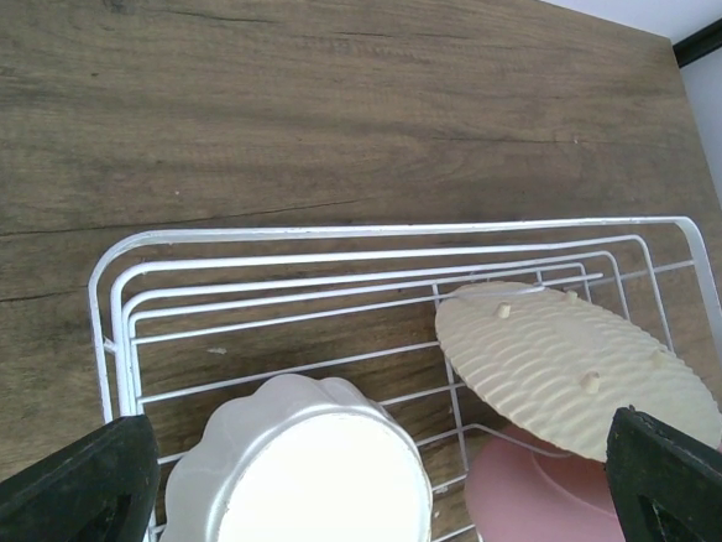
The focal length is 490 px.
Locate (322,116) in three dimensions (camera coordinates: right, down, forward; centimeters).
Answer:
(-2.8, -11.0, 34.7)

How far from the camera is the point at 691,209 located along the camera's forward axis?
605 millimetres

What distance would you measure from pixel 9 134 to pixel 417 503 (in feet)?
0.920

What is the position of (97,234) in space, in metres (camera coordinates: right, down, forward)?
(-0.139, -0.019, 0.259)

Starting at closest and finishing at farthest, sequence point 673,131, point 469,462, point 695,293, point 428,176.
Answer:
point 469,462 → point 428,176 → point 695,293 → point 673,131

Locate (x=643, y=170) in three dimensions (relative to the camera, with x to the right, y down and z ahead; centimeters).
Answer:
(33.9, -12.1, 56.3)

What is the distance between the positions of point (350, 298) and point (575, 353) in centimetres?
14.4

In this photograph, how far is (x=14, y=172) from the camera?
0.807 feet

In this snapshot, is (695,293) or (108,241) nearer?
(108,241)

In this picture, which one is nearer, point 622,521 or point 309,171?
point 622,521

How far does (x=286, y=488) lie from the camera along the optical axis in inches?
8.58

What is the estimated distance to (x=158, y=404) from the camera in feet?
0.845

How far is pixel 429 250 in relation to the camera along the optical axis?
13.68 inches

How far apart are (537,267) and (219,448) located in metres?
0.314

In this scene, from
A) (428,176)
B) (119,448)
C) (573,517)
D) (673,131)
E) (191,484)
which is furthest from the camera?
(673,131)

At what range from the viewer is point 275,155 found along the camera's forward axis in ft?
1.054

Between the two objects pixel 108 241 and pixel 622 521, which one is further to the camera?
pixel 108 241

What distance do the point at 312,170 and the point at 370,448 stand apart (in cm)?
18.6

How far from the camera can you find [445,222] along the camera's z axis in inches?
15.18

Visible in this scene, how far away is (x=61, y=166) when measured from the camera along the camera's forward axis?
0.257 m

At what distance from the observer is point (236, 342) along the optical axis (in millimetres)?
284

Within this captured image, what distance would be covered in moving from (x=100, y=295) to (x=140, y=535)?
0.193 meters

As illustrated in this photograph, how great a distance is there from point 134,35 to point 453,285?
0.271m
